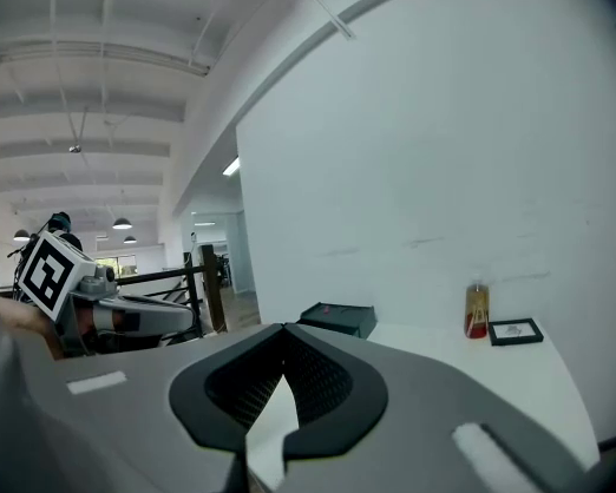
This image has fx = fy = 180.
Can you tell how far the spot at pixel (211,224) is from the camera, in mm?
approx. 4130 mm
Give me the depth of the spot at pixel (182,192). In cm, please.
approx. 215 cm
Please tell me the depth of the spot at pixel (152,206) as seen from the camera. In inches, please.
approx. 160 in
